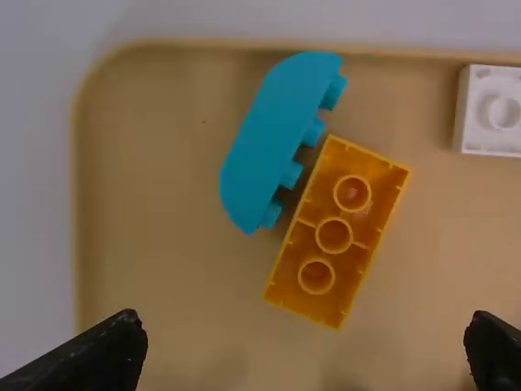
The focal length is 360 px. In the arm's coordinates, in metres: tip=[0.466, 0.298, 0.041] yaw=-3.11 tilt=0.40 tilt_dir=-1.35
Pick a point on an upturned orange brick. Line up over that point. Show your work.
Upturned orange brick: at (336, 234)
Going straight down, the gripper lands at: (311, 288)
Gap right in the picture ≈ 0.009 m
Gap up in the picture ≈ 0.021 m
Picture right, in the arm's axes = (cos(yaw), sin(yaw)) = (cos(-3.11), sin(-3.11)) = (-1.000, -0.032)
Picture up, in the arm's axes = (-sin(yaw), cos(yaw)) = (0.032, -1.000)
Move = gap right · picture right + gap up · picture up = 0.009 · (-1.000, -0.032) + 0.021 · (0.032, -1.000) = (-0.008, -0.021) m
New position = tip + move = (0.466, 0.298) + (-0.008, -0.021) = (0.458, 0.277) m
Length of the move = √((-0.008)² + (-0.021)²) = 0.022 m
Lined up before the move (within 0.02 m)? 0.022 ≥ 0.02, so no
